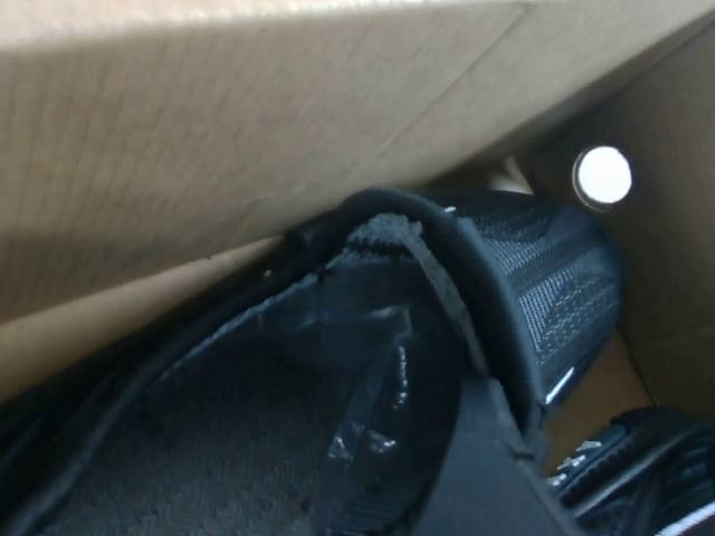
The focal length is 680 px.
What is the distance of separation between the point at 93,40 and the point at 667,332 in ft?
0.874

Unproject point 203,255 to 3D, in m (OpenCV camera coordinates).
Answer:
(-0.045, -0.008, 0.202)

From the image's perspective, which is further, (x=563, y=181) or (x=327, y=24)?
(x=563, y=181)

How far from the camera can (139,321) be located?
19.3cm

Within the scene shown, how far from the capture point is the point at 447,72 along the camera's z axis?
0.162 meters

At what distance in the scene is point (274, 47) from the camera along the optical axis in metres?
0.113

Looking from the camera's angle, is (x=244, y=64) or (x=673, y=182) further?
(x=673, y=182)

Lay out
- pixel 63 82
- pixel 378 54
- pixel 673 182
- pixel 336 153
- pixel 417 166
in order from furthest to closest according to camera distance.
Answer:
pixel 673 182 > pixel 417 166 > pixel 336 153 > pixel 378 54 > pixel 63 82

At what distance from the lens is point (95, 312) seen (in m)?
0.187

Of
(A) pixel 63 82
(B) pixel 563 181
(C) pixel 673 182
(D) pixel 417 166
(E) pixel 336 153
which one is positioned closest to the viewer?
(A) pixel 63 82

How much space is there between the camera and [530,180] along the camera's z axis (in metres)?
0.317

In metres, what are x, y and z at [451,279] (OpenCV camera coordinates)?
(0.025, -0.001, 0.174)

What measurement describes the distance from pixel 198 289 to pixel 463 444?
0.135m

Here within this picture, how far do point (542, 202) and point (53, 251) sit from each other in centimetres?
17.5

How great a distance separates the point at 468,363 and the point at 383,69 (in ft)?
0.242

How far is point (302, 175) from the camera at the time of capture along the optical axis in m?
0.180

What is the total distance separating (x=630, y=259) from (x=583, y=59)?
11.4 cm

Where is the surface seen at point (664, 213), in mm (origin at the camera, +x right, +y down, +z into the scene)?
(126, -28, 278)

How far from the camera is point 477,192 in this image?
0.247 metres

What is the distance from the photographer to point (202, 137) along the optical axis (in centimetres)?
13.1

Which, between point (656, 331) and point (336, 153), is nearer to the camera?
point (336, 153)

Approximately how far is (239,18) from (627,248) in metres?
0.237

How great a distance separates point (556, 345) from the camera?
209 mm
